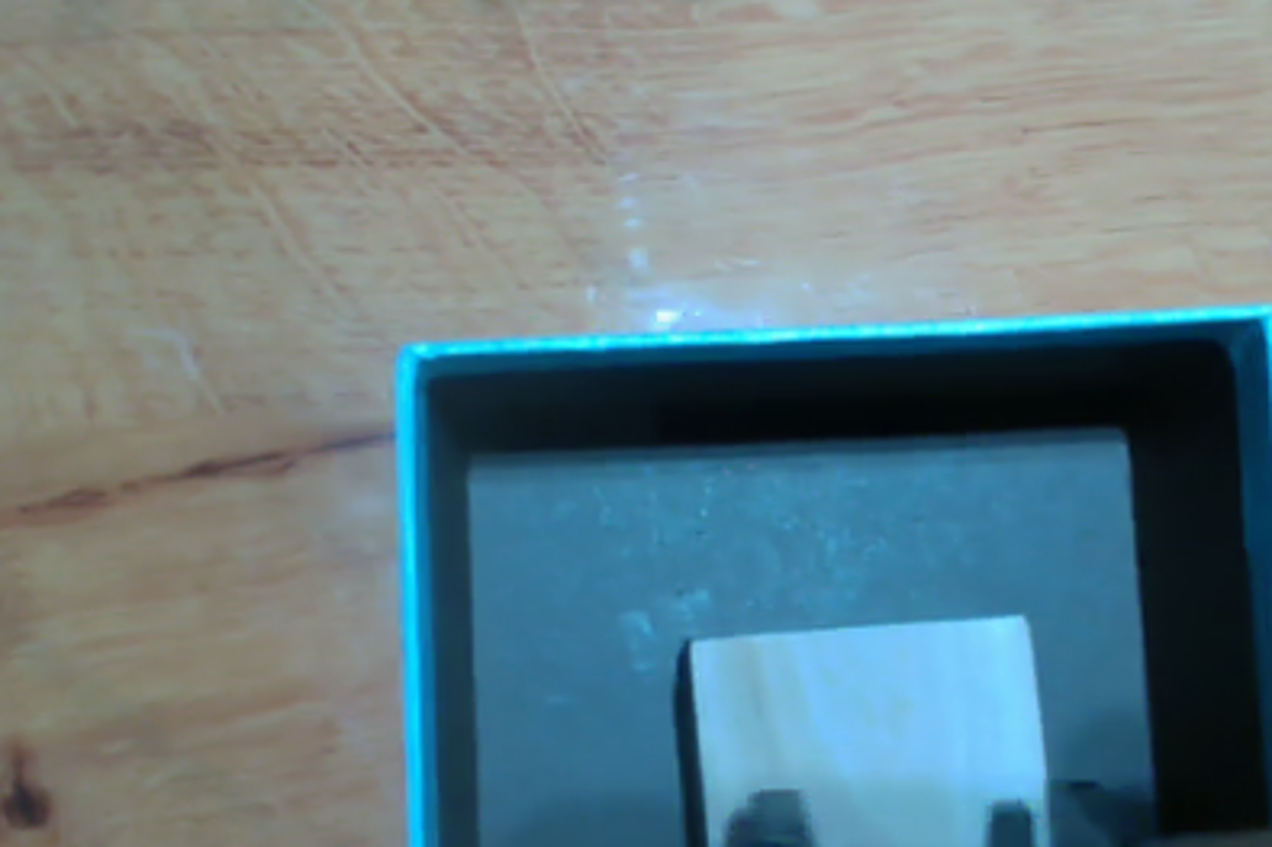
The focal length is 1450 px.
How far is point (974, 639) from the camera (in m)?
0.24
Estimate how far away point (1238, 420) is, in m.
0.25
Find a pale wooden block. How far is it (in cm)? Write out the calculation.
Pixel: (883, 719)
Opposite edges: (704, 788), (1045, 764)
Span in pixels = √((1045 − 704)² + (788 − 764)²) = 342 px
Physical span ≈ 5.7 cm
Depth = focal length × physical span ÷ span in pixels = 1450 × 5.7 ÷ 342 = 24.2 cm
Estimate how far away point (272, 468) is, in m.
0.31
